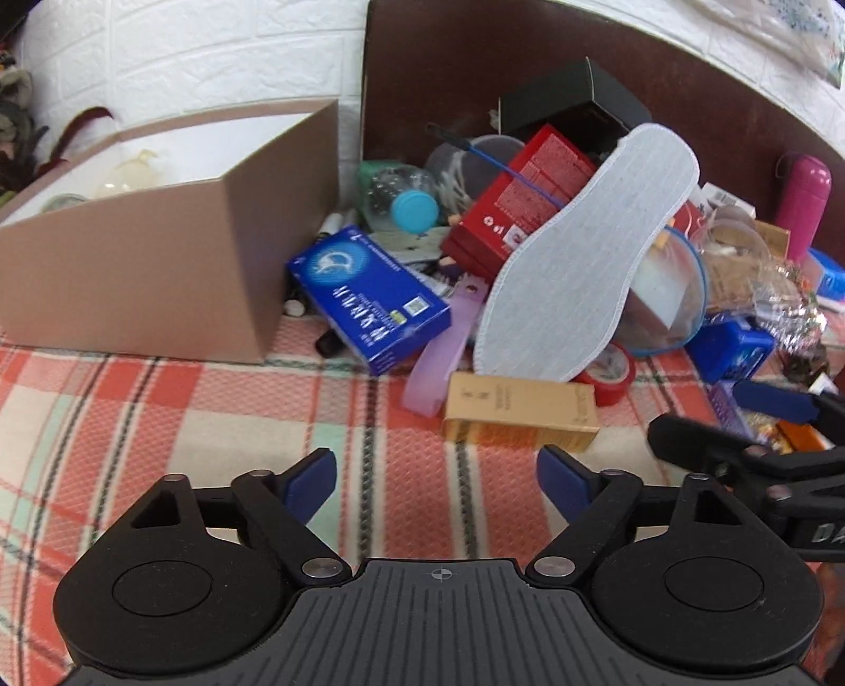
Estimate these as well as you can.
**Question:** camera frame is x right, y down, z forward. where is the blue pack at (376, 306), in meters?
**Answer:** (-0.035, -0.029, 0.221)

